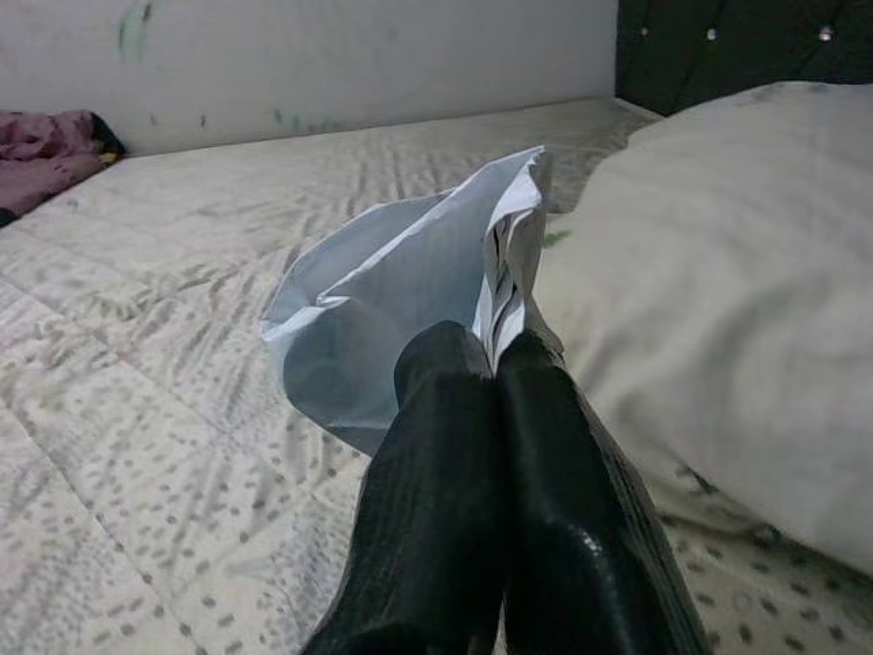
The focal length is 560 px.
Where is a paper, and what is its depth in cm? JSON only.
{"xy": [450, 255], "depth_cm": 11.8}
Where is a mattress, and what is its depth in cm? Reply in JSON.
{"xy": [178, 511], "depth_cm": 35.8}
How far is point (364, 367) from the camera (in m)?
0.112
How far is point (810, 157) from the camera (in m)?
0.332
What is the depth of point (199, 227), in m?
0.849
